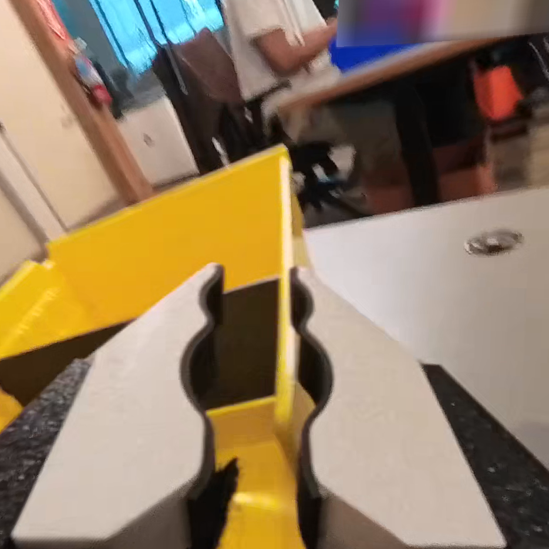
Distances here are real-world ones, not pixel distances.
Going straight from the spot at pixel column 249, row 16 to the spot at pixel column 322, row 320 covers 1976 millimeters.
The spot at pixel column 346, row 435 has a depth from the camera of 77 millimeters.
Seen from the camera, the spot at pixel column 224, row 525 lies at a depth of 193 millimeters.
